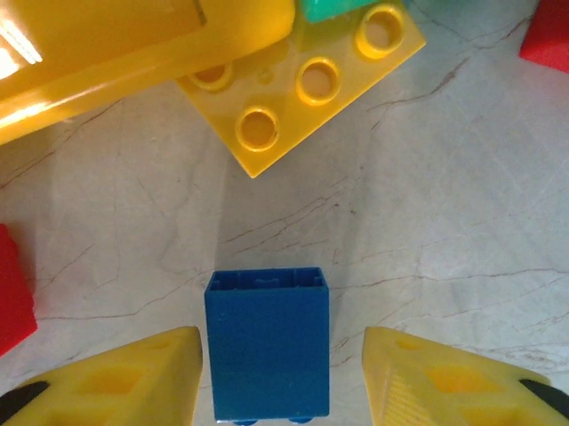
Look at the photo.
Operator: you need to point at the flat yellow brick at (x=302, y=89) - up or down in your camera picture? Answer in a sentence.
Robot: Camera frame says up.
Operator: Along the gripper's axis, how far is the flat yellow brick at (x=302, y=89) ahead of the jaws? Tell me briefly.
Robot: Approximately 0.006 m.
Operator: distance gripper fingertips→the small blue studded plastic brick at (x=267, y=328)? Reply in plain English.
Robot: Around 0.008 m to the small blue studded plastic brick at (x=267, y=328).
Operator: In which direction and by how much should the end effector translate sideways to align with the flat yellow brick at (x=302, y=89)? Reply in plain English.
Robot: 0.004 m right to line up with the flat yellow brick at (x=302, y=89).
